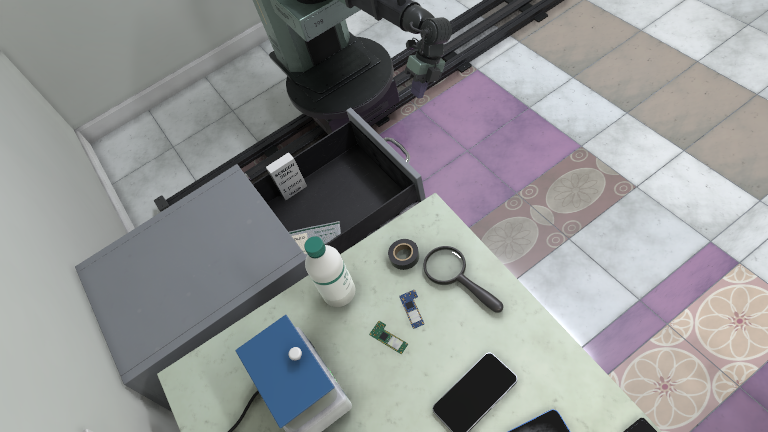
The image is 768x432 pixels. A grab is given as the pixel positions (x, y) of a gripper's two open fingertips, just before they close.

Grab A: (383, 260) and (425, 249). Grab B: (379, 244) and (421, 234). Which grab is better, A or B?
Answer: A

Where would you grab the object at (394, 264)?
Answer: [[385, 261], [423, 250]]

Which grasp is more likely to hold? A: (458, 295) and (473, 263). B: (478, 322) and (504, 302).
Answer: A

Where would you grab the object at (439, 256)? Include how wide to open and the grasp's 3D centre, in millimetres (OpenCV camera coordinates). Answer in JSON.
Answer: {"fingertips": [[459, 291], [472, 268]], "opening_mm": 56, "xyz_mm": [160, 125, 1128]}

